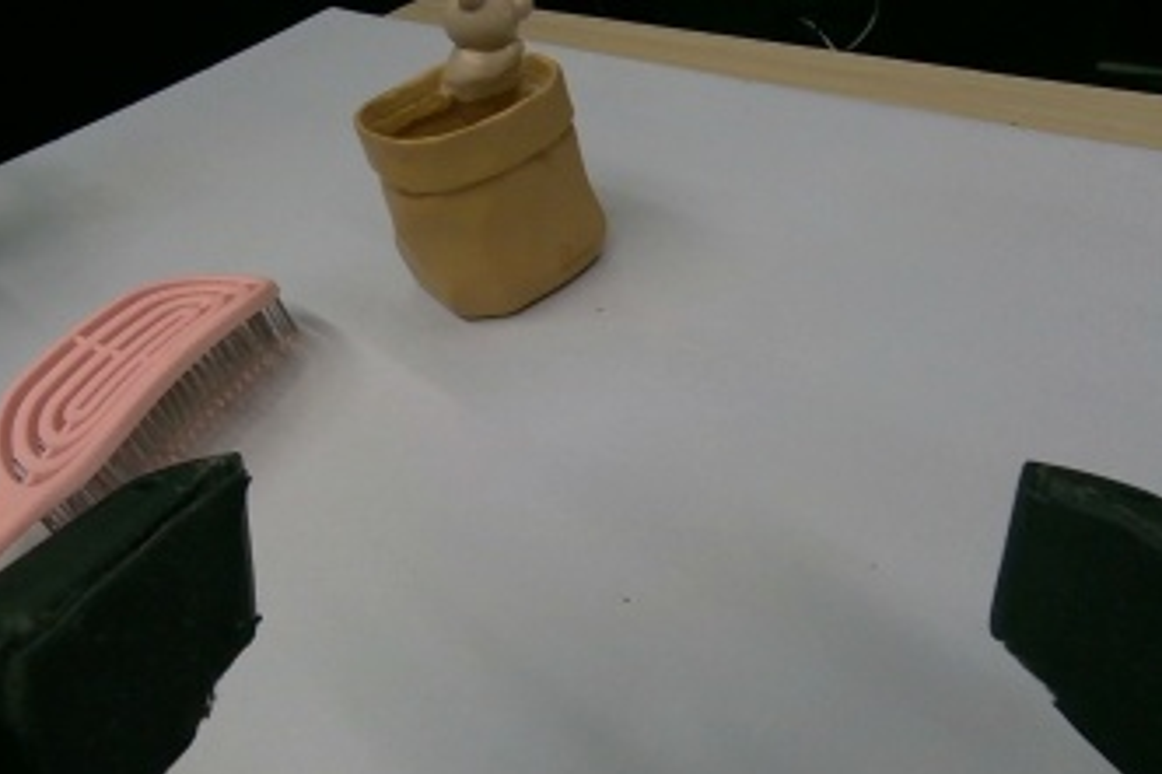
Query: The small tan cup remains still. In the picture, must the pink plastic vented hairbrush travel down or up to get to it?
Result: up
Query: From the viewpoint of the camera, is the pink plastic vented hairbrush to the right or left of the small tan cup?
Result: left
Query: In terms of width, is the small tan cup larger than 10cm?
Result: No.
